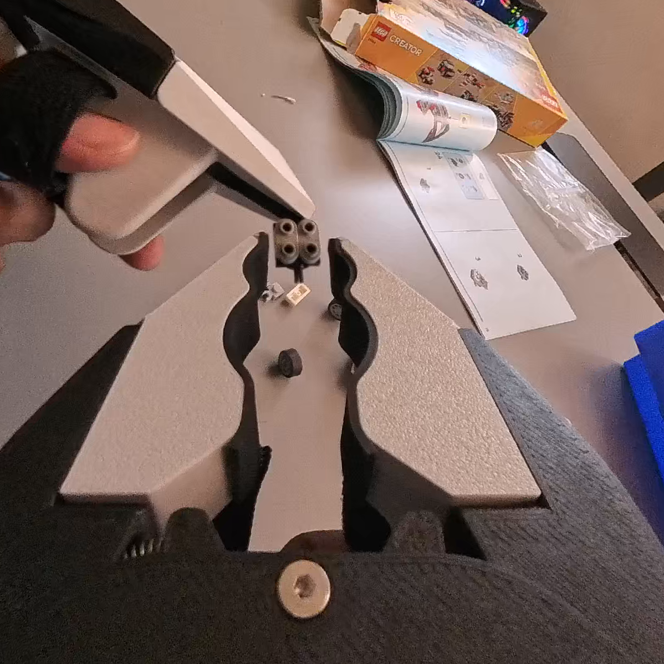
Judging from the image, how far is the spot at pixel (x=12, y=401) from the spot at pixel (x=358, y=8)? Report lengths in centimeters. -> 53.5 cm
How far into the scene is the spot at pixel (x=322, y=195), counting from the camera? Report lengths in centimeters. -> 31.6 cm
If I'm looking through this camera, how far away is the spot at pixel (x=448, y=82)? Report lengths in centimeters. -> 46.3 cm
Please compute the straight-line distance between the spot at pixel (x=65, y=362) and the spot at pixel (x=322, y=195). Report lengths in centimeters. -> 20.2 cm
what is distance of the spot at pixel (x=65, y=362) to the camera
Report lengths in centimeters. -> 18.8 cm
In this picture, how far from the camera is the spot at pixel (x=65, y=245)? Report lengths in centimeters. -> 20.9 cm
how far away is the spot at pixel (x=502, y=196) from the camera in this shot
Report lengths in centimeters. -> 44.3 cm
